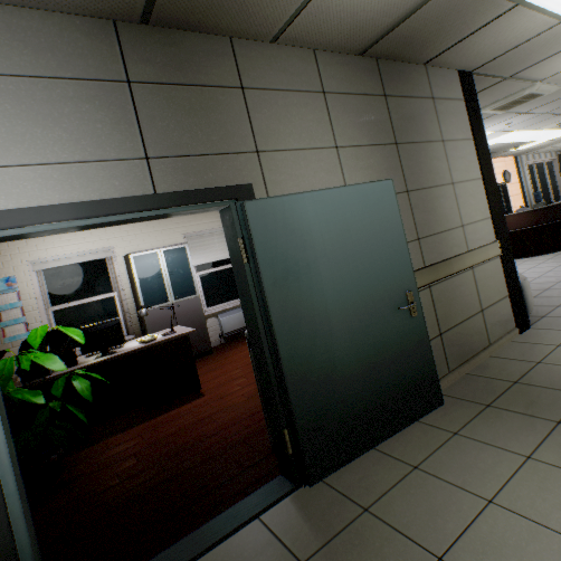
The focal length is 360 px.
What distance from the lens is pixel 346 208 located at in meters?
2.83

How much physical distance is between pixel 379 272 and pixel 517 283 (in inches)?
105

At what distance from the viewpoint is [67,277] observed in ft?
21.0

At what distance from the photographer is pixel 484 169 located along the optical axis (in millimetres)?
4290

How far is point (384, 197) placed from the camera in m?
3.02

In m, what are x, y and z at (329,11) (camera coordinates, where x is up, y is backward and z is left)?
(1.97, -2.47, -0.36)

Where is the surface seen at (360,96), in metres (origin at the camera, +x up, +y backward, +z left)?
(1.73, -3.23, -0.75)

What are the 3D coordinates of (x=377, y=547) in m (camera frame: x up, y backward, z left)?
(-1.42, -2.06, -0.52)

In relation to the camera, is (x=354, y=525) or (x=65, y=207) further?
(x=354, y=525)

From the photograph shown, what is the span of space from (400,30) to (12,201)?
321 cm

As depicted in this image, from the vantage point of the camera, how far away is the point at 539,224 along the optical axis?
9.01m

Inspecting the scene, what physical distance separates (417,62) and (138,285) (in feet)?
17.6

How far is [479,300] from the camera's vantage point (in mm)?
4072

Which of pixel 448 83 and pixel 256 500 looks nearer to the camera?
pixel 256 500

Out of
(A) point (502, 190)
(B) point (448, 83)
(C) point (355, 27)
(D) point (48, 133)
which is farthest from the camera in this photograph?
(A) point (502, 190)

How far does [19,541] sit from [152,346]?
2981 mm

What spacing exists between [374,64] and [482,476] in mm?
3521

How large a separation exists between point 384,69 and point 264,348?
2.98m

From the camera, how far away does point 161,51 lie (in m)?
2.25

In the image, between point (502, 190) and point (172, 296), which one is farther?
point (502, 190)

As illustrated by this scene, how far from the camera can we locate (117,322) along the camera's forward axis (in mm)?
4565

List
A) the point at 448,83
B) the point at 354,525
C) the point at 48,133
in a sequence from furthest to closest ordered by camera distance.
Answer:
the point at 448,83 → the point at 354,525 → the point at 48,133

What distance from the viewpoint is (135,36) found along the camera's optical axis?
7.09 ft
